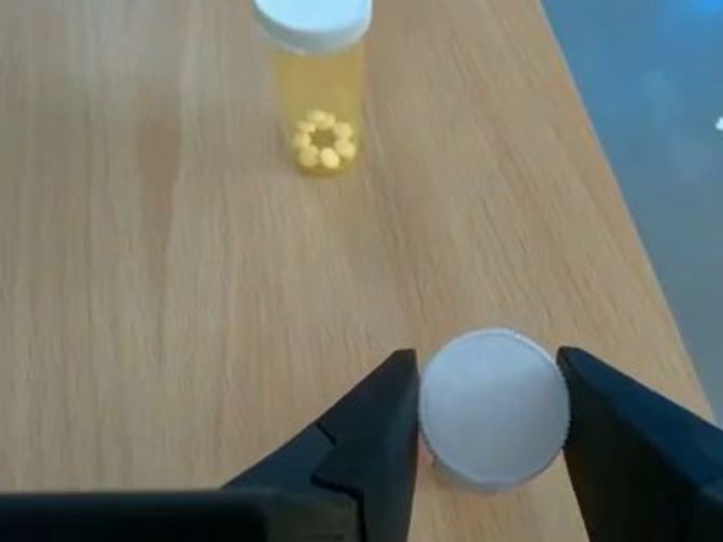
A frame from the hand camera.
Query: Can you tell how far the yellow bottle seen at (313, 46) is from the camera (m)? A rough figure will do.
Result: 0.13 m
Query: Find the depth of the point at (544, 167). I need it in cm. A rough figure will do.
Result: 18 cm
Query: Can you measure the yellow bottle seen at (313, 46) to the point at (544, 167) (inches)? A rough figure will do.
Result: 4 in
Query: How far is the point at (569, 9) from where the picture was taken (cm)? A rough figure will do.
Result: 159 cm
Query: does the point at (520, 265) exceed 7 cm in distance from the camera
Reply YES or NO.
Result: YES
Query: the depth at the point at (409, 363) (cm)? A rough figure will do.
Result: 10 cm
